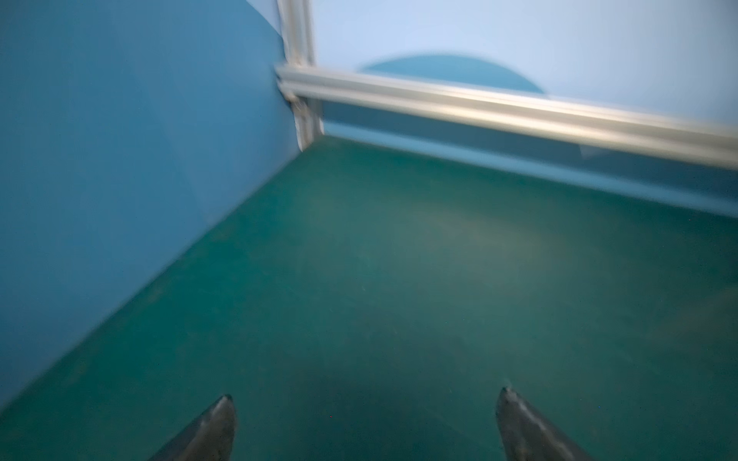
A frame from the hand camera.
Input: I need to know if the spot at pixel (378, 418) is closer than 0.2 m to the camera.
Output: yes
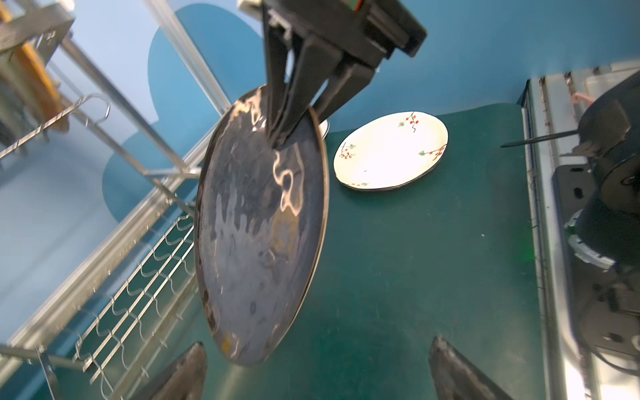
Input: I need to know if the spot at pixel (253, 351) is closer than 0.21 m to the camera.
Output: yes
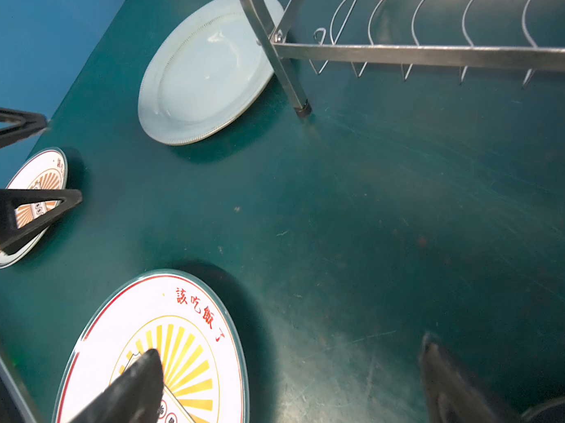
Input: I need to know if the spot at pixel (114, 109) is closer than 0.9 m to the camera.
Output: yes
